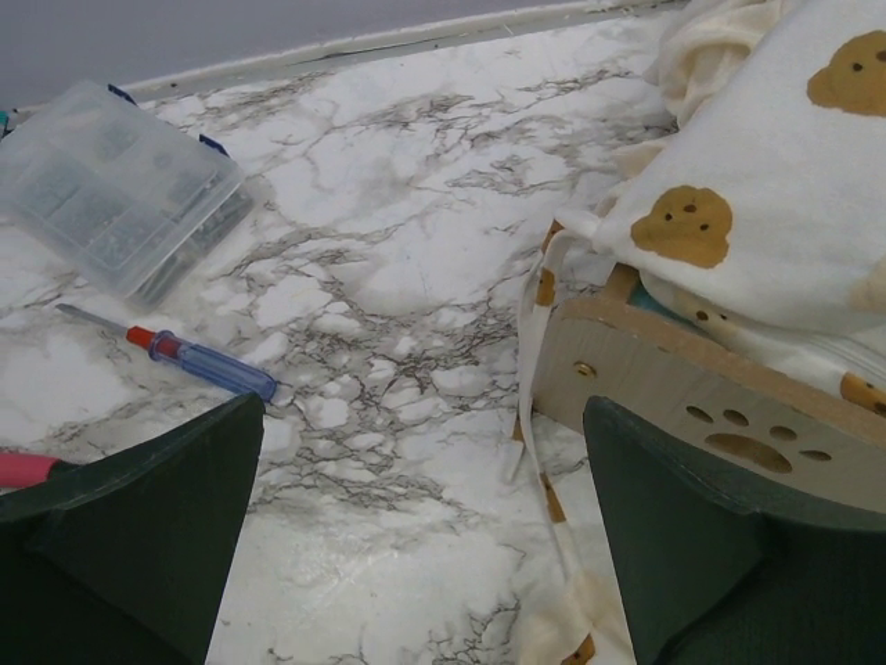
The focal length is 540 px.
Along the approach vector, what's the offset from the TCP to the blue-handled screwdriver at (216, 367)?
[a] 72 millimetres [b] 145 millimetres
b
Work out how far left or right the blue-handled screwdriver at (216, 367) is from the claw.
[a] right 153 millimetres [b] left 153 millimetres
b
